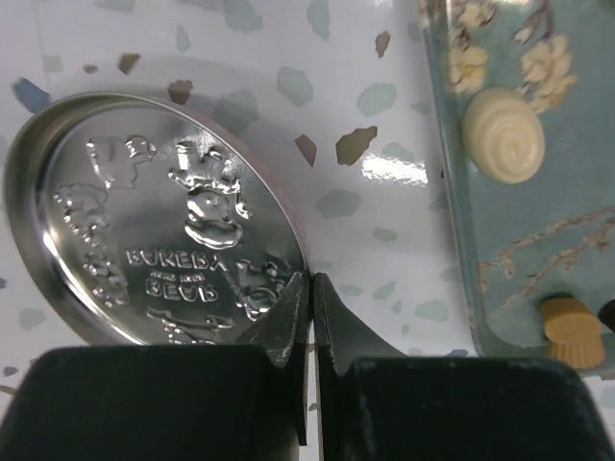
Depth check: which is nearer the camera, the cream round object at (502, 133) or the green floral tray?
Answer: Comparing the cream round object at (502, 133) with the green floral tray, the nearer to the camera is the cream round object.
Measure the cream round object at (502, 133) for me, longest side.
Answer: Physically, the cream round object at (502, 133) is about 3.6cm in length.
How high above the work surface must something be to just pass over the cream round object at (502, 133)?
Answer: The top of the cream round object at (502, 133) is 1.9cm above the work surface.
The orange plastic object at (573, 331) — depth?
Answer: From the lens, the orange plastic object at (573, 331) is about 18.0cm away.
